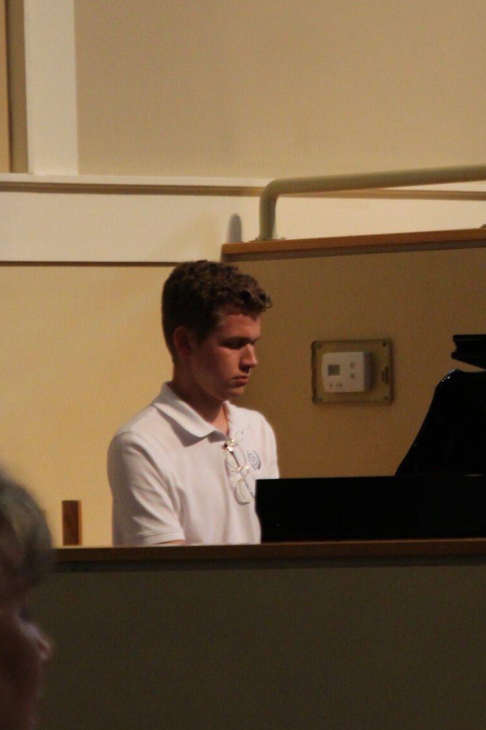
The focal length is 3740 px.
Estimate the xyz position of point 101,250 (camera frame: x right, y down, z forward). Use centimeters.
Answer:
(-40, -33, 1071)

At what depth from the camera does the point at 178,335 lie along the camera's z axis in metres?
8.23

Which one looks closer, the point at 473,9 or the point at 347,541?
the point at 347,541

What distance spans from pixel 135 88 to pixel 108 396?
963 millimetres

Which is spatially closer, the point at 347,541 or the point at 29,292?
the point at 347,541

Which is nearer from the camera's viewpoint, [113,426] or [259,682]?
[259,682]

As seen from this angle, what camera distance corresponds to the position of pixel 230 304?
26.5 feet

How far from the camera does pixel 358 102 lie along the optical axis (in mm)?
11774

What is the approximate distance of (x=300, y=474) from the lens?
10.9m

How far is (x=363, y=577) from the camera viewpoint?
4744mm

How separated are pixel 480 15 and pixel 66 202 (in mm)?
2116

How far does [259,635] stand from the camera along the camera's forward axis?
480 centimetres

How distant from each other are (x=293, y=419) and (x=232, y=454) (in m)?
2.53

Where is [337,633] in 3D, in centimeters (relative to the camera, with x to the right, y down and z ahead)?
(12, 34, 474)

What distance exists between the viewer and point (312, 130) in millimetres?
11611

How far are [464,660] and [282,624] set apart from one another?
0.27 meters

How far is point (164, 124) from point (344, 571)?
645 centimetres

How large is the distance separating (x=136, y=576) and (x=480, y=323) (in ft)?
17.1

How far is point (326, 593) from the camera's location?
4.77 metres

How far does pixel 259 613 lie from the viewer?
481 cm

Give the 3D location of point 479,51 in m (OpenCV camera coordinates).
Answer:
(0.77, -1.02, 12.16)
